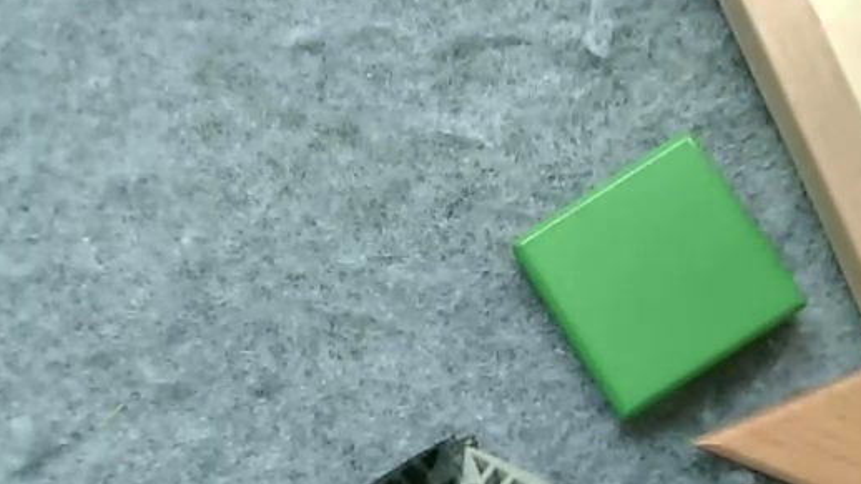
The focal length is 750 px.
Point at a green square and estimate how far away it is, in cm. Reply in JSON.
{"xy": [659, 278], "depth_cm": 12.2}
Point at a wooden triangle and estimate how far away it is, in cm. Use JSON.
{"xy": [851, 451], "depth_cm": 11.7}
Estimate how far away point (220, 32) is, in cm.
14.1
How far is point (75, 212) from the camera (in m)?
0.142
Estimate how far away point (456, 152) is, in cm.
13.6
